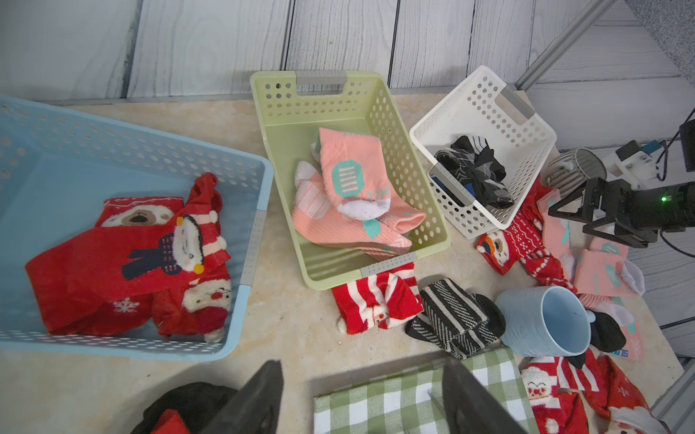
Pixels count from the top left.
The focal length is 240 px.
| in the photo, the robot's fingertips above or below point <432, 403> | Above. |
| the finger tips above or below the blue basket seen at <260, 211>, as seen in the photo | Below. |
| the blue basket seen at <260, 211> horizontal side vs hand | Left. |
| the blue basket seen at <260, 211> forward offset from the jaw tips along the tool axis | 18.9cm. |
